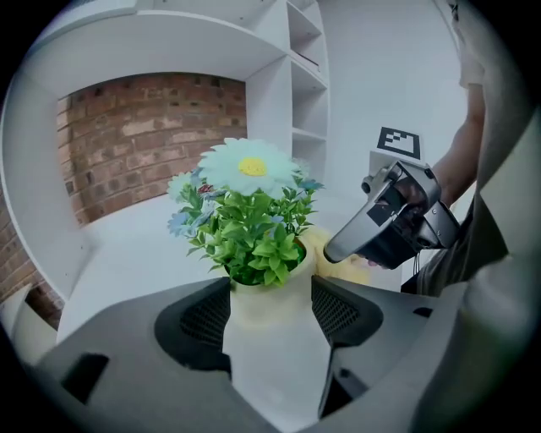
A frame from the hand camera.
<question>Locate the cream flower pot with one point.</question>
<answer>[268, 329]</answer>
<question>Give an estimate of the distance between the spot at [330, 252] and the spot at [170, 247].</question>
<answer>It comes to 36.0 cm.</answer>
